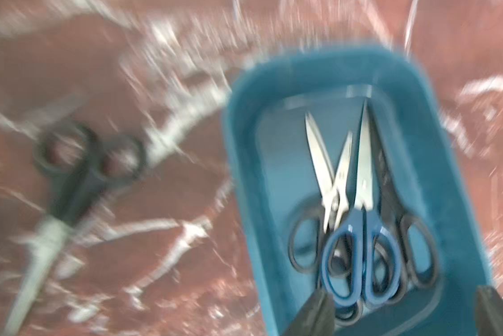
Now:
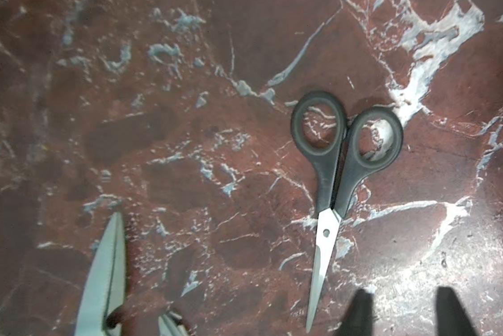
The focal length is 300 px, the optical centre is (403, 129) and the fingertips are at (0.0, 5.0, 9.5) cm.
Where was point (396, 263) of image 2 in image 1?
[124, 281]
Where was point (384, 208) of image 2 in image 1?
[121, 227]
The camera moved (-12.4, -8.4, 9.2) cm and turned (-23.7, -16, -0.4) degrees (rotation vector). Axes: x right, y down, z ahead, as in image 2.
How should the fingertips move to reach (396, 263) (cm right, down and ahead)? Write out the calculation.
Same point in image 1: (124, 281)
Lens distortion: small
Corrected for the turn = (124, 281) rotated by (23.7, 16, 0.4) degrees = (267, 131)
Parallax in y = 131 - 263 = -132 px
Pixels from centre = 131 - 129 = 2 px
Depth = (focal length * move down - pixels from centre * move ahead) / parallax = (300 * (-8.4) - 2 * 9.2) / (-132) = (-2520 - 18.4) / (-132) = -2538.4 / (-132) = 19.2 cm
Right of the camera: about -0.5 cm
Down from the camera: about 8.0 cm
From the fingertips = (right, down, depth) - fingertips = (-0.5, 8.0, 19.2) - (0.0, 5.0, 9.5) = (-0.5, 3.0, 9.7) cm
Between the fingers? no
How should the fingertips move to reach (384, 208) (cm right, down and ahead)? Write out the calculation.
Same point in image 1: (121, 227)
Lens distortion: small
Corrected for the turn = (121, 227) rotated by (23.7, 16, 0.4) degrees = (256, 92)
Parallax in x = 256 - 384 = -128 px
Pixels from centre = 256 - 403 = -147 px
Depth = (focal length * move right - pixels from centre * move ahead) / parallax = (300 * (-12.4) - (-147) * 9.2) / (-128) = (-3720 - (-1352.4)) / (-128) = -2367.6 / (-128) = 18.5 cm
Right of the camera: about -1.2 cm
Down from the camera: about 4.6 cm
From the fingertips = (right, down, depth) - fingertips = (-1.2, 4.6, 18.5) - (0.0, 5.0, 9.5) = (-1.2, -0.4, 9.0) cm
Between the fingers? no
